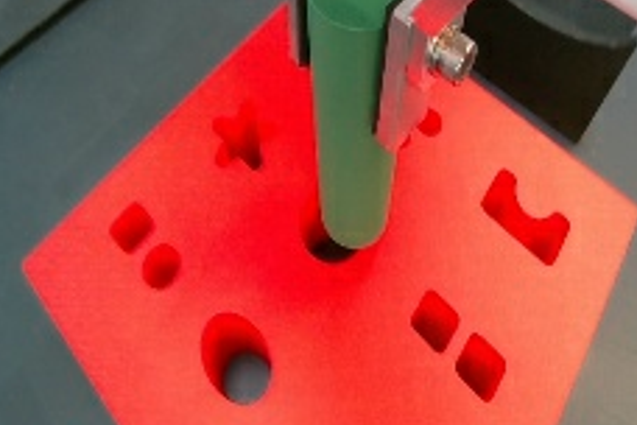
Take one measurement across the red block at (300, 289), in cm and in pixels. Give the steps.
Physical span ≈ 24.7 cm
Edge pixels: (81, 201), (566, 397)
Apparent span = √((566 - 81)² + (397 - 201)²) = 523 px
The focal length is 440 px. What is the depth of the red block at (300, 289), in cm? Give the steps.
Depth = focal length · physical span / apparent span = 440 · 24.7 / 523 = 20.8 cm
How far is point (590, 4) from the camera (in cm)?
34.4
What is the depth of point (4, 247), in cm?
27.5
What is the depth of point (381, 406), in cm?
18.9
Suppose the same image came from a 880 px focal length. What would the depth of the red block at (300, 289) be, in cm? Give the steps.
Depth = focal length · physical span / apparent span = 880 · 24.7 / 523 = 41.6 cm
